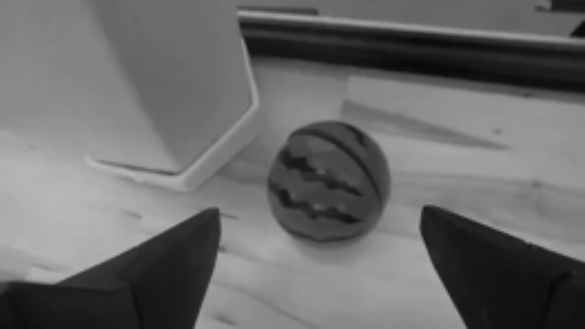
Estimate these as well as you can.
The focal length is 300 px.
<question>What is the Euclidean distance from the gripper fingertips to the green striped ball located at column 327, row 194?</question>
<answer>26 millimeters.</answer>
